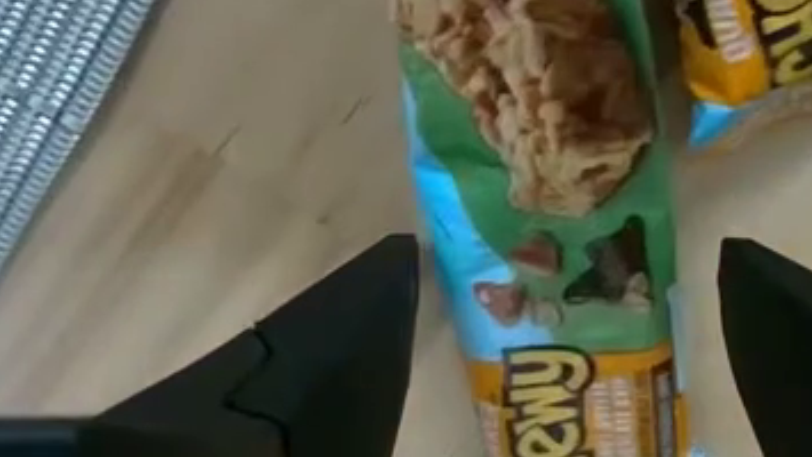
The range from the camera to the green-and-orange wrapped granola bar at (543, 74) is 3.2 inches.
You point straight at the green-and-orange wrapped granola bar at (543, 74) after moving 0.3 inches left and 1.4 inches up.
